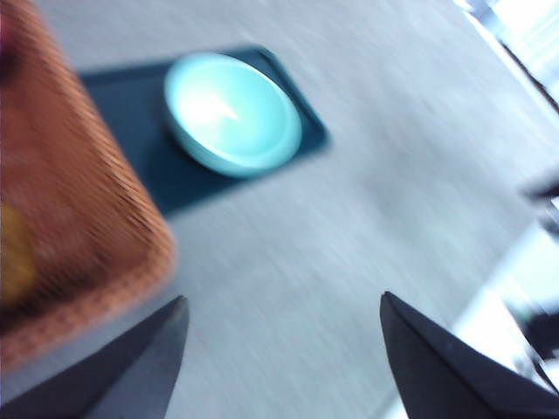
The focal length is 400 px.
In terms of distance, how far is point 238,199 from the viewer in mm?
391

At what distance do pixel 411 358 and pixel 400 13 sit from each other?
784mm

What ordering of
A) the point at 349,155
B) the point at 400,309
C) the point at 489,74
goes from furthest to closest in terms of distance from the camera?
the point at 489,74, the point at 349,155, the point at 400,309

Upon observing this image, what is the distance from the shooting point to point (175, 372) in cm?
11.1

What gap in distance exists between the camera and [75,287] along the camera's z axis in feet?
0.925

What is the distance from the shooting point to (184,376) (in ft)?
0.975

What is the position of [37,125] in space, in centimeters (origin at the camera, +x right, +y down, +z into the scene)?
(-19.3, -6.6, 31.0)

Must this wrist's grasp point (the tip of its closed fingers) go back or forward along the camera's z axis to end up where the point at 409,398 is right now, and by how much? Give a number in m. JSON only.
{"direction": "back", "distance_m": 0.022}

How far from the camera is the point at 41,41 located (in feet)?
0.978

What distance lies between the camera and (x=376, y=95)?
58.4 centimetres

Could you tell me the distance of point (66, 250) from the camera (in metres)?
0.290

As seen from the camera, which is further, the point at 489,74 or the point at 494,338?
the point at 489,74

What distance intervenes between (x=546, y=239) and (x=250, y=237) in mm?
501

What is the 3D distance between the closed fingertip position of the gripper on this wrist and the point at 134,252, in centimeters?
18.7

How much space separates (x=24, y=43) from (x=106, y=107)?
0.079 m

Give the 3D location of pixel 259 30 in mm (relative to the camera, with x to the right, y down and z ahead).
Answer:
(-35, -237, 527)

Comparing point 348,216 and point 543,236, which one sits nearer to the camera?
point 348,216

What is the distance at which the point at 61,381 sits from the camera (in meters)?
0.077

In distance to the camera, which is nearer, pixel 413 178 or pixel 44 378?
pixel 44 378

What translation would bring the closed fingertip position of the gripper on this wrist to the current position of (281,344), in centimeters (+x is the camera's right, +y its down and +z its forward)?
(-0.5, 8.7, 22.0)

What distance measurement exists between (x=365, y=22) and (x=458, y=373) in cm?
69.3

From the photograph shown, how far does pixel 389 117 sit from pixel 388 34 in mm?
203

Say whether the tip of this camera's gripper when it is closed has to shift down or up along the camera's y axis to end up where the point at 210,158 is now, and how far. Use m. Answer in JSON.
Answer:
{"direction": "up", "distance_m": 0.074}

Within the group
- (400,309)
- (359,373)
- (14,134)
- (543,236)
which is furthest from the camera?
(543,236)

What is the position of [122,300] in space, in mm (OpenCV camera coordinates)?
(-100, 56, 244)

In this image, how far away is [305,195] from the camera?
17.06 inches

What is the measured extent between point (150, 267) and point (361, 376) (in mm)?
221
